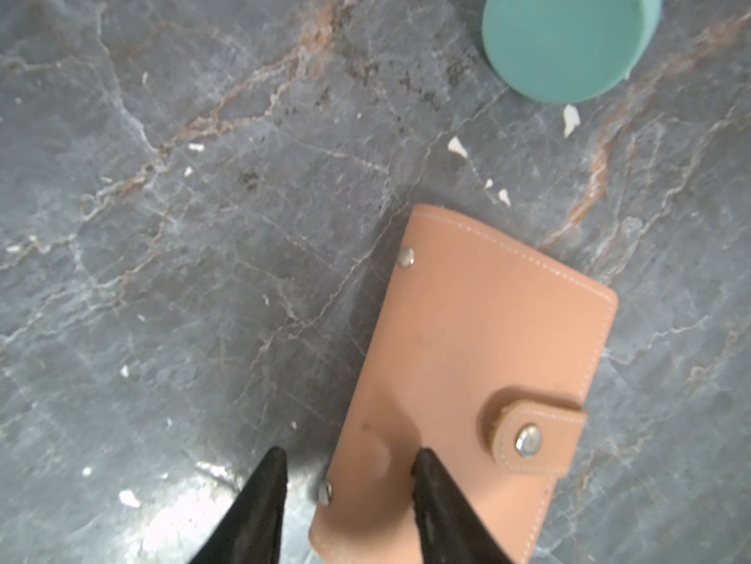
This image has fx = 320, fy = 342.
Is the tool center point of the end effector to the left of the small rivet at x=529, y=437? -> yes
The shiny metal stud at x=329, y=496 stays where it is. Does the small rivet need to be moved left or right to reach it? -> left
